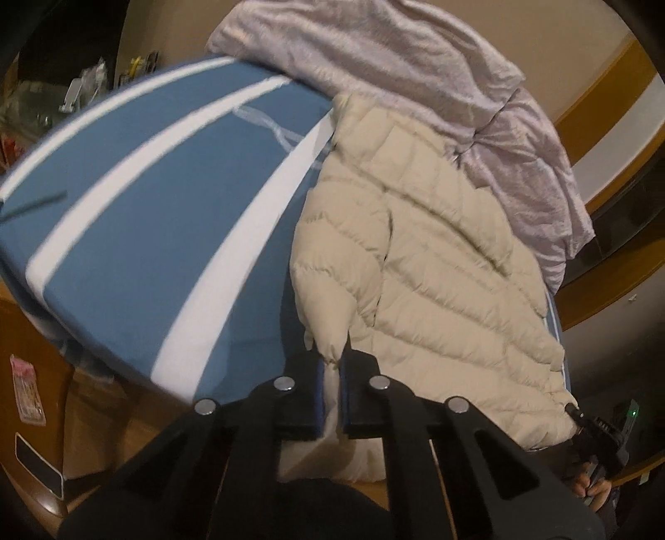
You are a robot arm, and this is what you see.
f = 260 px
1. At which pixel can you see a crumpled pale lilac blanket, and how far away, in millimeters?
<415, 66>, 363 millimeters
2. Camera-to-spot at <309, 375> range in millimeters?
About 85 millimeters.
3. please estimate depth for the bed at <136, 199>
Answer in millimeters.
154 millimeters, roughly.
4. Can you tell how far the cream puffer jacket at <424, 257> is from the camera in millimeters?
Roughly 224 millimeters.
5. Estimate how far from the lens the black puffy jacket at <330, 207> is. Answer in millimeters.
There isn't a black puffy jacket in this view.
